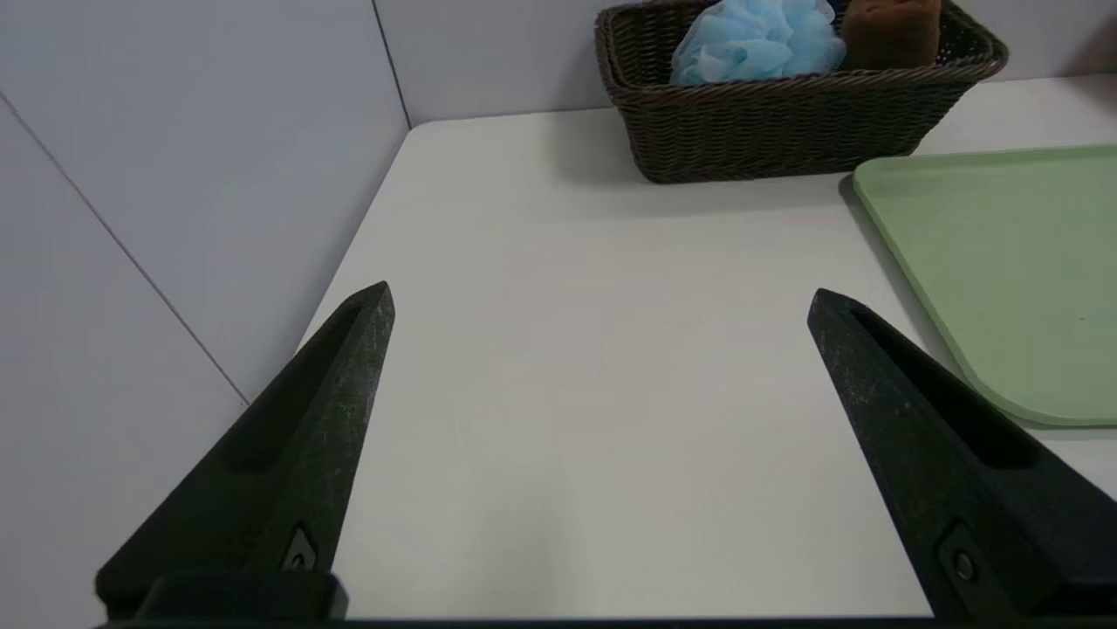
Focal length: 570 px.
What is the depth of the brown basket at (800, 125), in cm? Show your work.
Real size ≈ 27.4 cm
Edges: (609, 94), (994, 74)
Apparent size = √((994 - 609)² + (94 - 74)²) = 386 px
Depth = focal length · real size / apparent size = 570 · 27.4 / 386 = 40.5 cm
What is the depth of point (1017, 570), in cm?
6.7
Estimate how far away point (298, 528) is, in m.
0.076
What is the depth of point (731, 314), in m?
0.383
